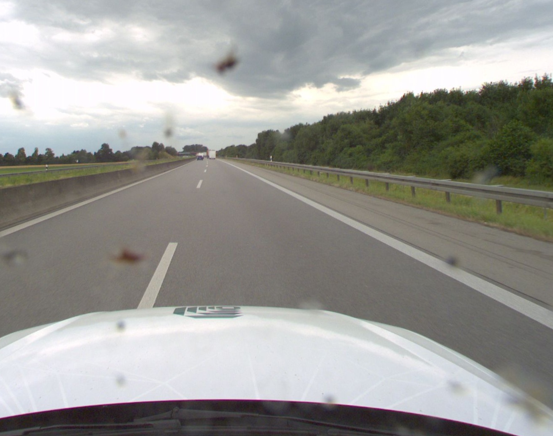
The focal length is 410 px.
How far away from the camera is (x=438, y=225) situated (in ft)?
30.2

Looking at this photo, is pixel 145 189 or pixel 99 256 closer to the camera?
pixel 99 256

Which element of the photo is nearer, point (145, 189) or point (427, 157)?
point (145, 189)

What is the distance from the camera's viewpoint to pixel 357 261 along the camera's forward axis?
20.2 feet

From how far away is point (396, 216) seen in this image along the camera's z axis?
10338 mm

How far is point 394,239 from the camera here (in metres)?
7.66

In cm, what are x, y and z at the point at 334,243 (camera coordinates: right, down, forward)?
(89, 38, 724)

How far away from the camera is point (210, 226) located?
8609mm

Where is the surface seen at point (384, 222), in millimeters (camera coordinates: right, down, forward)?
(2198, 22, 9491)

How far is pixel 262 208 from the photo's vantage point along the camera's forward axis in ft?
37.6

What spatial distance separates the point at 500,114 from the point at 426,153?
3371 cm

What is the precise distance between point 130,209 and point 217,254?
5.85m

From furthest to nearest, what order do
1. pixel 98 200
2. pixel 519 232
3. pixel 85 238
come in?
pixel 98 200 → pixel 519 232 → pixel 85 238

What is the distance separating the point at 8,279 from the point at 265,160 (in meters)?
44.2

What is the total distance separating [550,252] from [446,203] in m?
4.43

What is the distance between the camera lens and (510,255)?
6.70 metres

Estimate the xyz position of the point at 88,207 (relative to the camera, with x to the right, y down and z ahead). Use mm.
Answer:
(-5701, -268, 11644)

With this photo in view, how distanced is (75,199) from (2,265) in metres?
8.10

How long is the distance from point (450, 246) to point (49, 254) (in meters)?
6.31

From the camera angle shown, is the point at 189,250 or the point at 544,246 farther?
the point at 544,246

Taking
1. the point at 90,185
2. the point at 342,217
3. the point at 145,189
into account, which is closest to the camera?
the point at 342,217

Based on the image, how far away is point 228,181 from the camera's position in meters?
22.4

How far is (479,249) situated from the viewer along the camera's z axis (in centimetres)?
700
